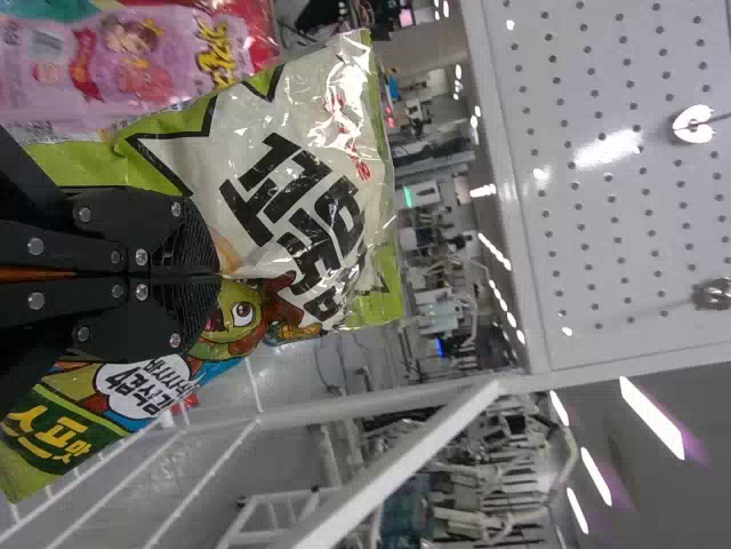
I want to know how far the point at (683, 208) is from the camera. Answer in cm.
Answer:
33.3 centimeters
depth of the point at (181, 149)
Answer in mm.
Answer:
194 millimeters
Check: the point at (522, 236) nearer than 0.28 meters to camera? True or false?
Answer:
False
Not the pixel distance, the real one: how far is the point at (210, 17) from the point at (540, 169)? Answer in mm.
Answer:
274 millimeters
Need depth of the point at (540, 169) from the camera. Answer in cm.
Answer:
34.2 centimeters
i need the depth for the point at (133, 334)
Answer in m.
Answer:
0.126 meters
